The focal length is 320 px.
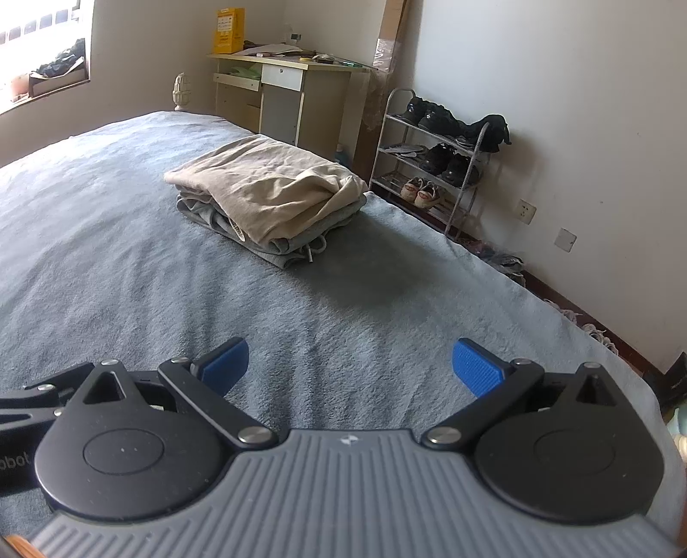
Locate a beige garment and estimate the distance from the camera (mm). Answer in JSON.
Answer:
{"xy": [266, 189], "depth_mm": 383}

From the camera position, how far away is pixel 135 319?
0.945 feet

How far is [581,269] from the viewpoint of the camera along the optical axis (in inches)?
46.28

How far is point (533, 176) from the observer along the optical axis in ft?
3.828

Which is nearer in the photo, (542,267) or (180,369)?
(180,369)

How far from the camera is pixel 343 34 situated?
1446 mm

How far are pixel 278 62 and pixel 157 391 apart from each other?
151.8 centimetres

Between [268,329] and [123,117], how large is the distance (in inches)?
68.75

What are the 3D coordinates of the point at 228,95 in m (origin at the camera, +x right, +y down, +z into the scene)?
(-0.747, -1.052, 1.626)

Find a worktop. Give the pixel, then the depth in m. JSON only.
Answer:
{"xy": [292, 64], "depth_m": 1.176}

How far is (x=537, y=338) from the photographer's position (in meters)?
0.385

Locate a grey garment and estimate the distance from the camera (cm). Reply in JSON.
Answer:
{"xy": [279, 244], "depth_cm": 37.1}

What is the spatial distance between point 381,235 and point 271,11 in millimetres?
2023

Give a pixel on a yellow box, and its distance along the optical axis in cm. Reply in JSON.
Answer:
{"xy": [229, 30], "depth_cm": 130.3}

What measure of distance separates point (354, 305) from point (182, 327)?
0.194 metres

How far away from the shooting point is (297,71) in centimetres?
119.5

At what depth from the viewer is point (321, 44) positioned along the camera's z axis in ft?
5.105

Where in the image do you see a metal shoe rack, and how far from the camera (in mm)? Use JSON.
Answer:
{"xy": [429, 163], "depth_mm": 1279}

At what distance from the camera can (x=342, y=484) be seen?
0.044m

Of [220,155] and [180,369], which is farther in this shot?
[220,155]

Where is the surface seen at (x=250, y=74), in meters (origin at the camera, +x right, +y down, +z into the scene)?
(-0.523, -0.997, 1.366)

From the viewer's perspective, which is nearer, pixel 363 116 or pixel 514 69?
pixel 514 69
